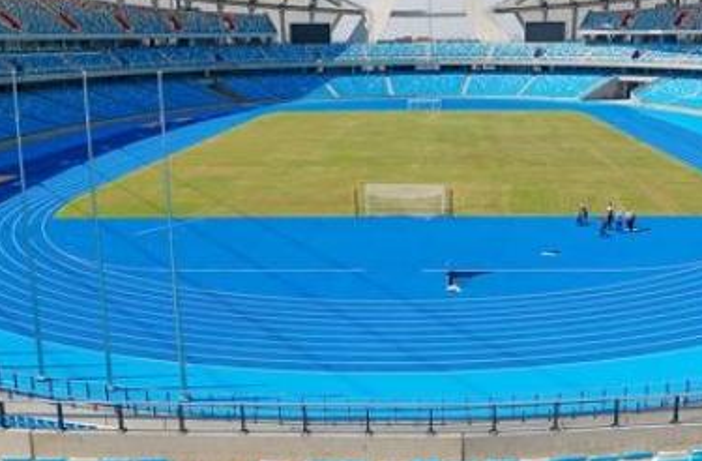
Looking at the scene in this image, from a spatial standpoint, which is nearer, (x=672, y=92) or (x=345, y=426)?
(x=345, y=426)

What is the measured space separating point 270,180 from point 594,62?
1935 inches

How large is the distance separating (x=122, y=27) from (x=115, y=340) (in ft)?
184

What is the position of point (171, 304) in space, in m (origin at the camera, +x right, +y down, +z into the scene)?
(-4.70, 1.90, 21.74)

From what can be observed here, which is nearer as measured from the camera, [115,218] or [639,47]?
[115,218]

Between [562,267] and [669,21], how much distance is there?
6115 cm

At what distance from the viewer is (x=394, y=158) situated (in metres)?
42.7

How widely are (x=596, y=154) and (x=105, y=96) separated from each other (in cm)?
3956

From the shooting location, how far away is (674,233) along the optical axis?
86.4 ft

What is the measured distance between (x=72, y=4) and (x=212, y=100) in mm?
13848

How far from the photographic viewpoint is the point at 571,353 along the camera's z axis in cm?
1761

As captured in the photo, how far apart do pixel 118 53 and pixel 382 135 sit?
29637 millimetres

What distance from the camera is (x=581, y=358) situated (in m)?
17.3

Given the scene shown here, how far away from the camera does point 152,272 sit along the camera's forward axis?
2423 centimetres

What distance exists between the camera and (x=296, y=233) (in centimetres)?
2831

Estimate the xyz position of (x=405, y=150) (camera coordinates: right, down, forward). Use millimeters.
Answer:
(3194, -4654, 45216)

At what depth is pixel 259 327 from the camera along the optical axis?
65.7ft

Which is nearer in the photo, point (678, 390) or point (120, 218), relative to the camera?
point (678, 390)

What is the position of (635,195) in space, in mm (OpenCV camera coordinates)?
(12091, -1448, 32202)

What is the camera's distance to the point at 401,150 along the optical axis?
4524 cm

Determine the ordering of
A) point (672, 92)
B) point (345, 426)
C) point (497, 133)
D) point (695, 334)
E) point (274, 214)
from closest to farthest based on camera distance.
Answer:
1. point (345, 426)
2. point (695, 334)
3. point (274, 214)
4. point (497, 133)
5. point (672, 92)

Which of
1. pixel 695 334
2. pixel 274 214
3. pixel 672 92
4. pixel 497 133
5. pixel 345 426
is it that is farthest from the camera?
pixel 672 92

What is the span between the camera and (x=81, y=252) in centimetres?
2645
